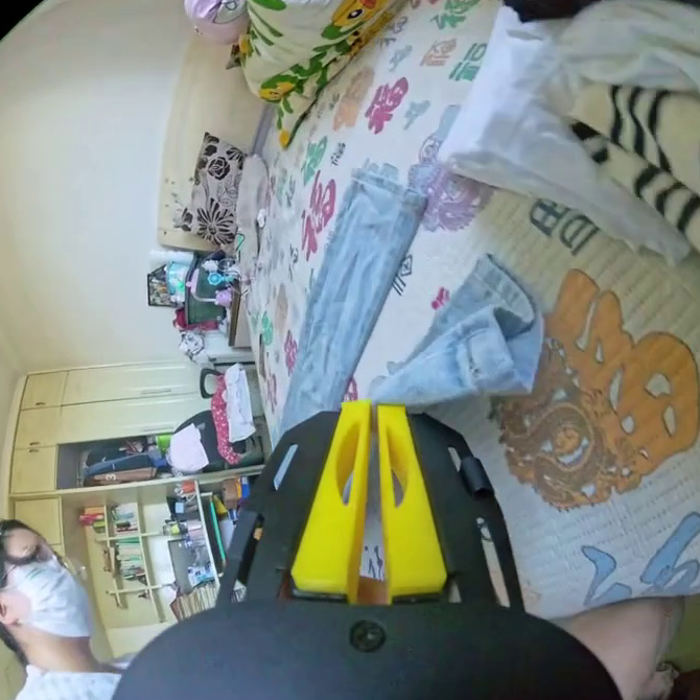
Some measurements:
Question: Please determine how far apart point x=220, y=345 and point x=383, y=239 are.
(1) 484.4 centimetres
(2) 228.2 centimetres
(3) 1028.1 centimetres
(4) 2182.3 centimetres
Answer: 2

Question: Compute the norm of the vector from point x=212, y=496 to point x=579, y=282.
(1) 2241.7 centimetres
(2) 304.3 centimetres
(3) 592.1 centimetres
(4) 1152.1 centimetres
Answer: 2

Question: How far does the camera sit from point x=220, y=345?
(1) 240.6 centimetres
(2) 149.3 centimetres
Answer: 1

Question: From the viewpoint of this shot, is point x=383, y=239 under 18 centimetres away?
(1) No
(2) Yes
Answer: 1

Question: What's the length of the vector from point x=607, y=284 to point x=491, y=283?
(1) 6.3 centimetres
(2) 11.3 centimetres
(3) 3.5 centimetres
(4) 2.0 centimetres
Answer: 2

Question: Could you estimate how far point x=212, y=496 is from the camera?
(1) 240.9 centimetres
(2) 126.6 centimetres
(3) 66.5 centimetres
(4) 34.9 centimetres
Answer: 1

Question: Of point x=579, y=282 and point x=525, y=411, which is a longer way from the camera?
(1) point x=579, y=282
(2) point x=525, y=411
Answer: 2

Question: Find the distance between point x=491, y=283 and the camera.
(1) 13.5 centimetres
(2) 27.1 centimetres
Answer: 2

